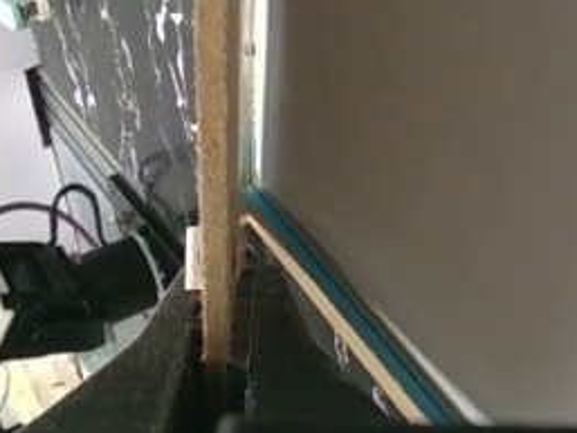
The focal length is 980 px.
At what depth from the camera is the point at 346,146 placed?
43.4 centimetres

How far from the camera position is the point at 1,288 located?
699mm

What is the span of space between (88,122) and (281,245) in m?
0.405

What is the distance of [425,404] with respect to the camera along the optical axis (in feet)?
1.425

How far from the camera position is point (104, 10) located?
685mm

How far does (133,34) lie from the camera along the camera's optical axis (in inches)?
25.53

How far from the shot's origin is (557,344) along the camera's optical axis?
1.134 ft

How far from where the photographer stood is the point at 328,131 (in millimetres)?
443

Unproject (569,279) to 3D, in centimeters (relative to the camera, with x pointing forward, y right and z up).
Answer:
(32.6, 9.3, -2.1)

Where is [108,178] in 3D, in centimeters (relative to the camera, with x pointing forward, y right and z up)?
(84.8, -15.7, 3.4)

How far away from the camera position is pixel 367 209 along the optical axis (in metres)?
0.439

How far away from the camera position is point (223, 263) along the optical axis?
108 mm

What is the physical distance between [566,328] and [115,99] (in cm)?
48.8

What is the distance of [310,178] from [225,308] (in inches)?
14.52

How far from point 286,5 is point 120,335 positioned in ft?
1.419

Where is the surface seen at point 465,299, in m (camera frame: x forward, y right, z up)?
(0.391, 0.070, -0.033)
